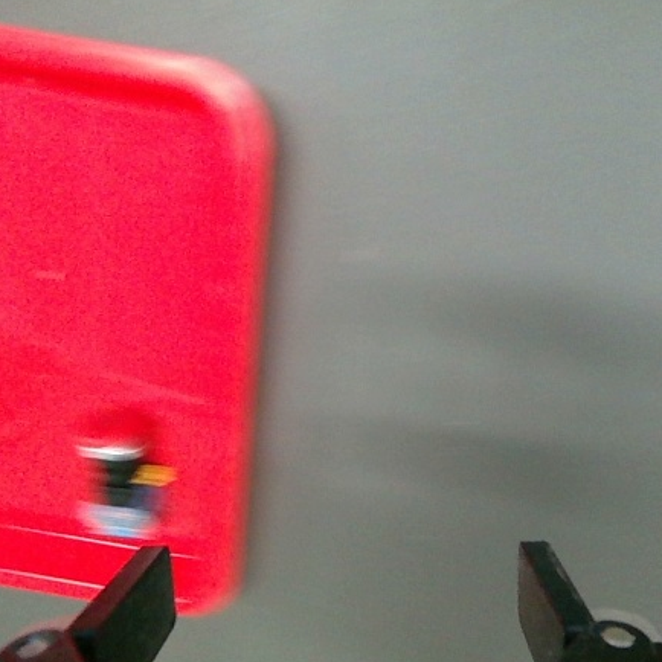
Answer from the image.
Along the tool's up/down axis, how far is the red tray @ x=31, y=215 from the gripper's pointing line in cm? Up by 12.7 cm.
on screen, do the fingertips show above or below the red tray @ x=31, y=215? Below.
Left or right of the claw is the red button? Left.
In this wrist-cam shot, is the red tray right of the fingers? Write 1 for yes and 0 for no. 0
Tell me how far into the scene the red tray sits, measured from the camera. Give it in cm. 32.5 cm.
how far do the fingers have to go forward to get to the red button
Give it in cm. 19.1 cm.
